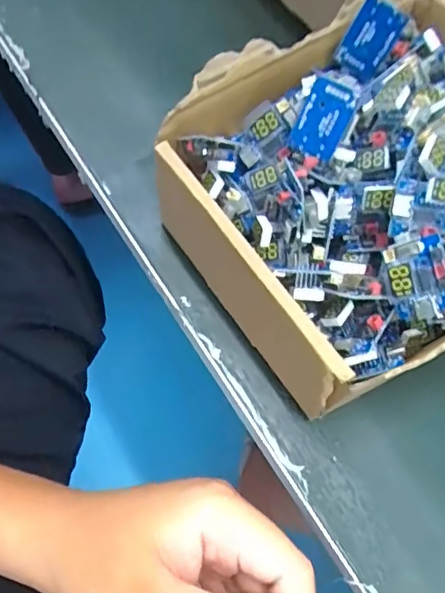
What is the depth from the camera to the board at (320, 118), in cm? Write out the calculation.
Opposite edges: (341, 79), (306, 156)
Actual size parallel to the image plane ≈ 3.5 cm
Apparent size = √((341 − 306)² + (156 − 79)²) = 85 px
Focal length ≈ 520 px
Depth = focal length × actual size ÷ apparent size = 520 × 3.5 ÷ 85 = 21.4 cm
